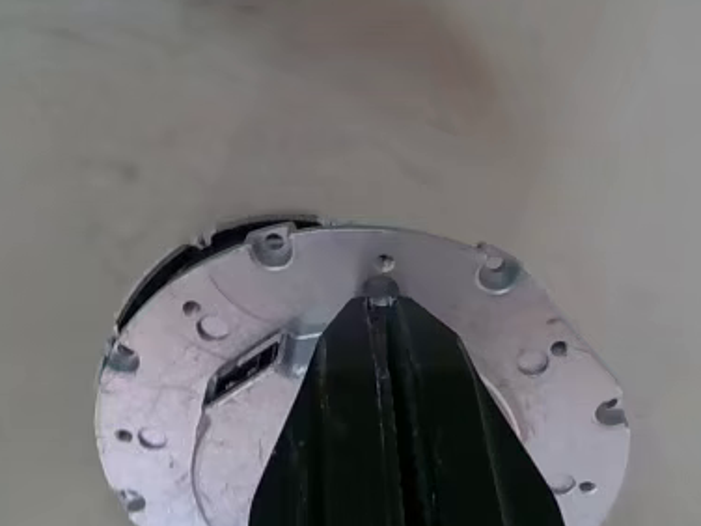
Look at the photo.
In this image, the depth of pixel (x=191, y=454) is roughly 13 centimeters.
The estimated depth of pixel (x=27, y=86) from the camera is 23 centimeters.
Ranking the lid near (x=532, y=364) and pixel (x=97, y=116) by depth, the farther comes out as pixel (x=97, y=116).
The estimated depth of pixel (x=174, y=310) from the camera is 12 centimeters.
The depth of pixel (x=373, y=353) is 8 centimeters.
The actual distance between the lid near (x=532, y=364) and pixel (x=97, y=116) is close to 17 centimeters.
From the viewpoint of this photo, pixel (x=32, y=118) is 23 centimeters away.
